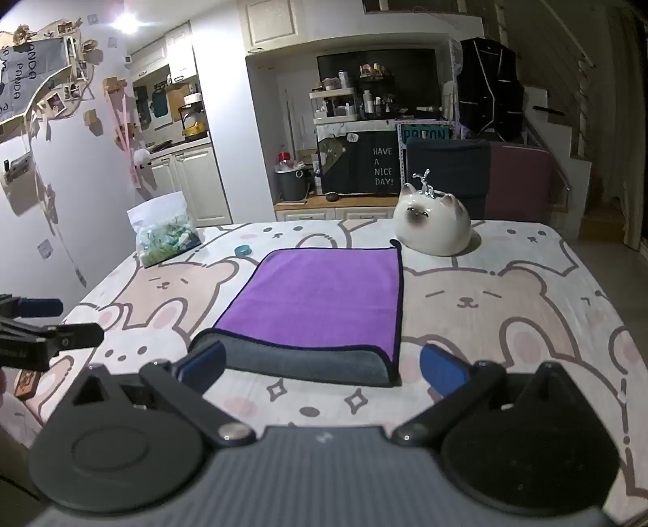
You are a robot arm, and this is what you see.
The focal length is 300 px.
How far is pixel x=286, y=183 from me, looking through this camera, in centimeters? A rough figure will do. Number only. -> 236
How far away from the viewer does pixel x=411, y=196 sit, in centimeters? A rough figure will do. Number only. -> 59
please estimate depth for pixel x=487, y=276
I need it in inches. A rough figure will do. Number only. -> 20
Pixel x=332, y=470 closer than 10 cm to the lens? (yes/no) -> yes
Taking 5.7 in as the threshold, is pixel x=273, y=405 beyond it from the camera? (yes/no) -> yes
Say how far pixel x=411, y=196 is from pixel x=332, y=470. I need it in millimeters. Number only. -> 607
